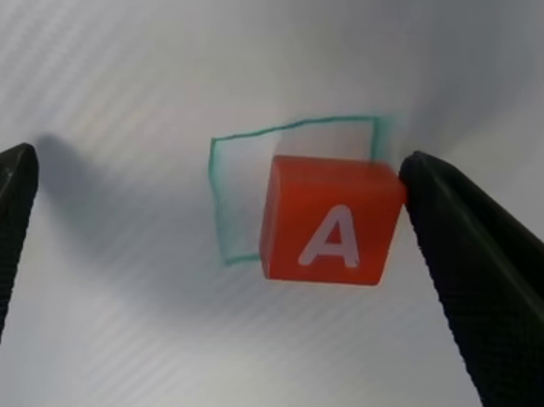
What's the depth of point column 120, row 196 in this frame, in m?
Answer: 0.130 m
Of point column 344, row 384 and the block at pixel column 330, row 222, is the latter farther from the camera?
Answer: Nope
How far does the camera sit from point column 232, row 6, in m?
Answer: 0.112 m
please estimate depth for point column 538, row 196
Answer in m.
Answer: 0.148 m
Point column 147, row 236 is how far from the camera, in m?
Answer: 0.137 m
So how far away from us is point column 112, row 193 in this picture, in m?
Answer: 0.129 m
